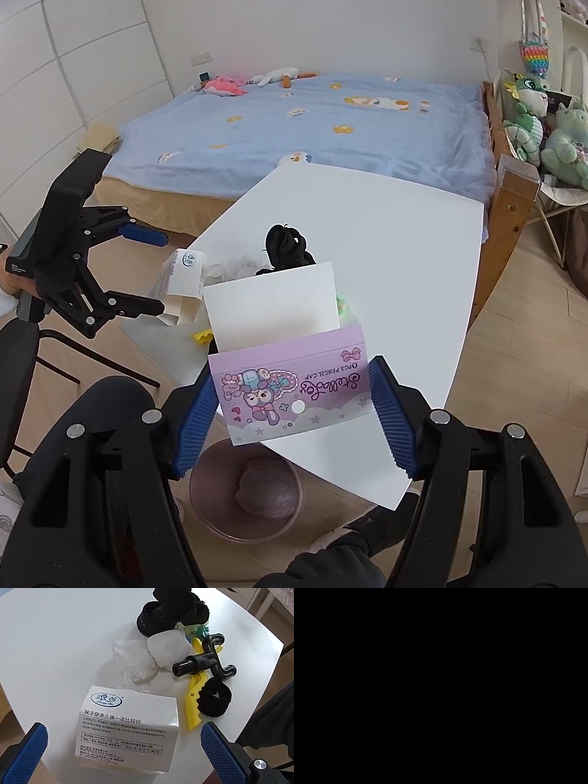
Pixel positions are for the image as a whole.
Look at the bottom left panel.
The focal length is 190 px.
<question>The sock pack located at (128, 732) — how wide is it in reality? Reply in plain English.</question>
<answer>The sock pack located at (128, 732) measures 64mm across.</answer>
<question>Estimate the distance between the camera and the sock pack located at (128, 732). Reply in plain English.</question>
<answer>The estimated depth of the sock pack located at (128, 732) from the camera is 112mm.</answer>
